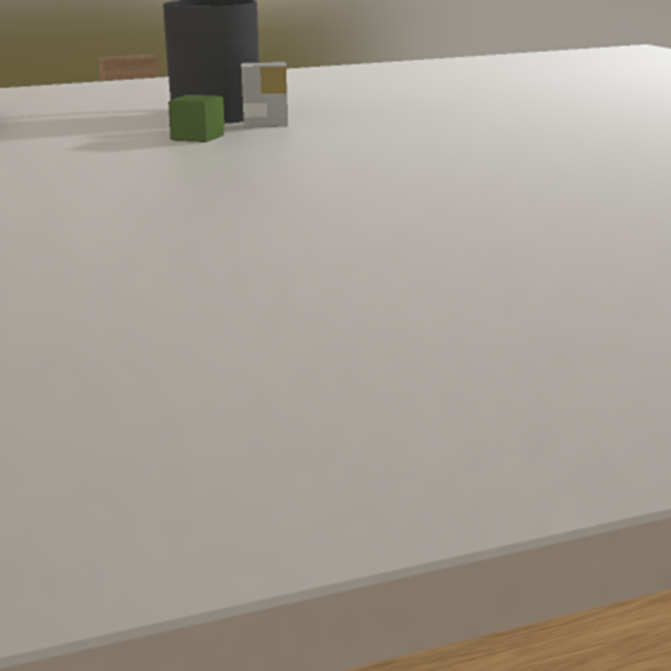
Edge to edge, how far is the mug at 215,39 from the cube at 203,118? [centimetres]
4.4
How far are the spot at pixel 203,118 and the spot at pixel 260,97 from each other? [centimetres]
7.8
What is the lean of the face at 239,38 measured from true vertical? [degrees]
1
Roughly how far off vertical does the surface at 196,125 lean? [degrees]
0
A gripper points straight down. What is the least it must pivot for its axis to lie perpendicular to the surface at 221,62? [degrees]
89
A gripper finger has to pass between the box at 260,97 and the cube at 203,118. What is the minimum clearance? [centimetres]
3.9
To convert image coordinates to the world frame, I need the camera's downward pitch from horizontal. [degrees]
18
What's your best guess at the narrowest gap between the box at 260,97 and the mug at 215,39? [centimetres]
0.7
